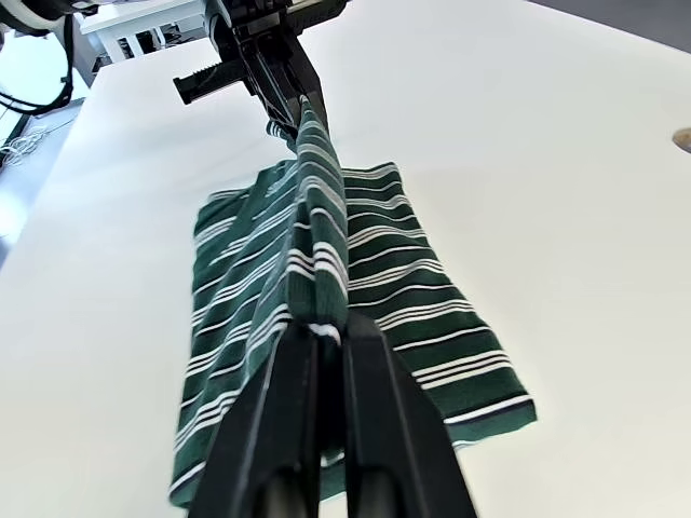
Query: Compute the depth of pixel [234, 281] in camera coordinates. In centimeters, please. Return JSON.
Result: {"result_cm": 23.0}
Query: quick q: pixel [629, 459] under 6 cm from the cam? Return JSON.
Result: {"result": false}
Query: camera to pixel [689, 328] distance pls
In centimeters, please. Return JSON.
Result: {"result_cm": 17.7}
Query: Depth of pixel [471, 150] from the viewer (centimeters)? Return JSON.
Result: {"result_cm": 30.6}
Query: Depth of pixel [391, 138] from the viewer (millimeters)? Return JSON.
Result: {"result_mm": 337}
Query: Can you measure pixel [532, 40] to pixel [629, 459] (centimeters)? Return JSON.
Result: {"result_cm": 51.2}
